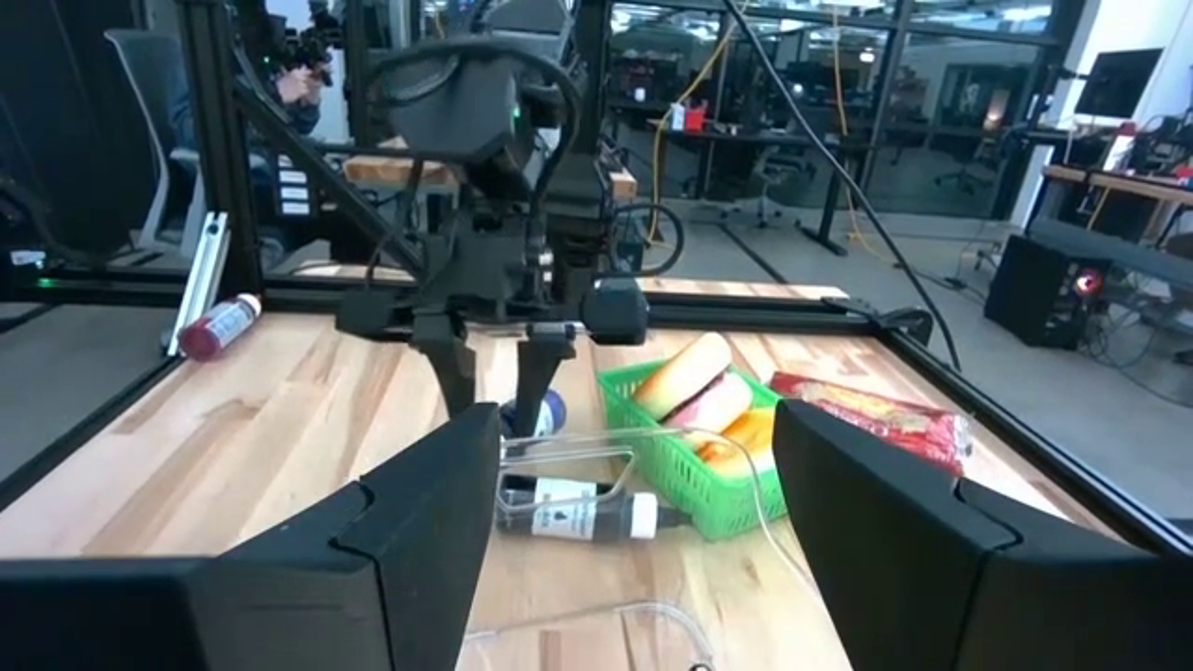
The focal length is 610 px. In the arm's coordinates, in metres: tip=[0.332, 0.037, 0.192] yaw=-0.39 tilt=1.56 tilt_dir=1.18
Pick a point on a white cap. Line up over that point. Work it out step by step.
White cap: pixel (644, 519)
Where the gripper would land: below the picture
Error right in the picture ≈ 0.027 m
Error up in the picture ≈ 0.203 m
Picture right, in the arm's axes = (cos(yaw), sin(yaw)) = (cos(-0.39), sin(-0.39)) = (0.925, -0.380)
Picture up, in the arm's axes = (-sin(yaw), cos(yaw)) = (0.380, 0.925)
Move = error right × picture right + error up × picture up = 0.027 × (0.925, -0.380) + 0.203 × (0.380, 0.925) = (0.102, 0.178) m
Goal = tip + move = (0.332, 0.037) + (0.102, 0.178) = (0.434, 0.215) m
Length of the move = √(0.102² + 0.178²) = 0.205 m
Already lined up (within 0.02 m)? 0.205 ≥ 0.02, so no
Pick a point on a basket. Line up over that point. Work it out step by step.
Basket: pixel (714, 496)
Where the gripper would land: below the picture
Error right in the picture ≈ 0.070 m
Error up in the picture ≈ 0.214 m
Picture right, in the arm's axes = (cos(yaw), sin(yaw)) = (cos(-0.39), sin(-0.39)) = (0.925, -0.380)
Picture up, in the arm's axes = (-sin(yaw), cos(yaw)) = (0.380, 0.925)
Move = error right × picture right + error up × picture up = 0.070 × (0.925, -0.380) + 0.214 × (0.380, 0.925) = (0.146, 0.171) m
Goal = tip + move = (0.332, 0.037) + (0.146, 0.171) = (0.478, 0.208) m
Length of the move = √(0.146² + 0.171²) = 0.225 m
Already lined up (within 0.02 m)? 0.225 ≥ 0.02, so no
